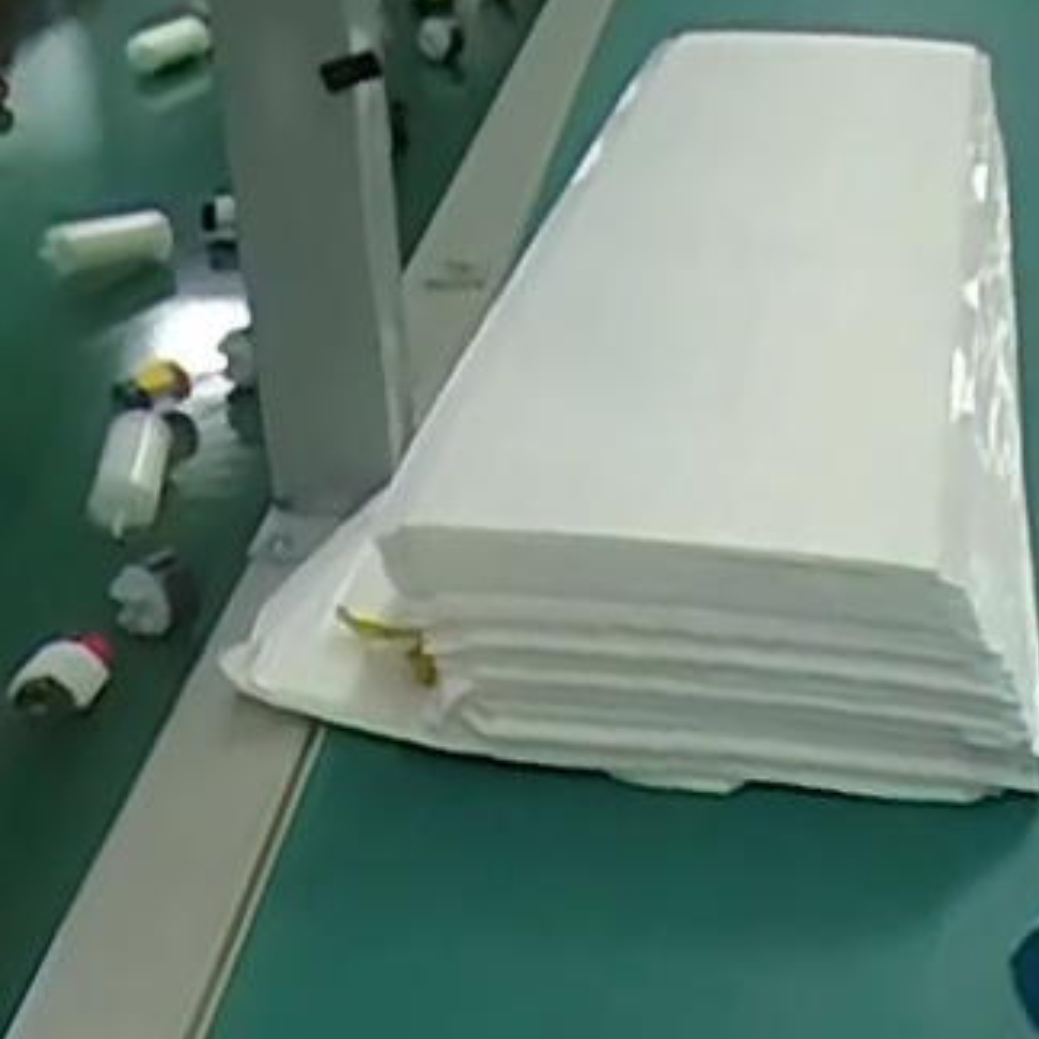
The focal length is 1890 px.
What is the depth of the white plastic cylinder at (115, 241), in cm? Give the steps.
Edges: (39, 250), (174, 232)
Physical size ~ 5.5 cm
Size in pixels = sqrt((174 - 39)**2 + (250 - 232)**2) = 136 px
Distance = focal length * physical size / size in pixels = 1890 * 5.5 / 136 = 76.4 cm
